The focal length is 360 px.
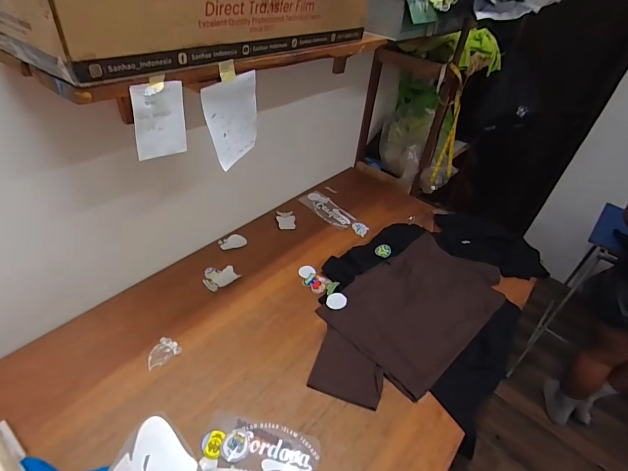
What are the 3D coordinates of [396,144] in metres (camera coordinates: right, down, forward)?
(0.367, -0.402, 1.601)

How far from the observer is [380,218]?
1.407 meters

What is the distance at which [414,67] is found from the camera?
1739mm

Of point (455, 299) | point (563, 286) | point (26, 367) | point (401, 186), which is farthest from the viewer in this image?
point (563, 286)

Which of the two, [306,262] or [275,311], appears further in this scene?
[306,262]

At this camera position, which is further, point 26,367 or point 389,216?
point 389,216

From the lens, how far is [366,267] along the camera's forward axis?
1.171m

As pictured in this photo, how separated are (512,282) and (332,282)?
0.611 metres

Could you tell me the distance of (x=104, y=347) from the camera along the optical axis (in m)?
0.878

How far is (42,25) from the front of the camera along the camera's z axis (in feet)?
1.328

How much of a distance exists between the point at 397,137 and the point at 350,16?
2.951 ft

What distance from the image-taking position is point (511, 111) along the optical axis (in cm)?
180.6

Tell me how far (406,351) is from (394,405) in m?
0.154

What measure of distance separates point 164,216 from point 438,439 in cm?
93.4

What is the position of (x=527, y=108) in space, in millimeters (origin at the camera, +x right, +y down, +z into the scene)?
(1038, -618, 1754)

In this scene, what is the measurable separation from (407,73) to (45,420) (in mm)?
1886

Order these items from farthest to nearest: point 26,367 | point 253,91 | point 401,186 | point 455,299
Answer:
1. point 401,186
2. point 455,299
3. point 26,367
4. point 253,91

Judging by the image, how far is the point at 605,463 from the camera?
163.9cm

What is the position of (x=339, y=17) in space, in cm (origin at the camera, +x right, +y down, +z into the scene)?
(5.1, -43.9, 72.6)

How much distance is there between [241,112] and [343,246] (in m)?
0.705

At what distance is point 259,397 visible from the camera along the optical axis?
0.836 meters

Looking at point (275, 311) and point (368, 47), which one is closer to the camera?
point (368, 47)

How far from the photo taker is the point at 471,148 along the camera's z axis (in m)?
2.027
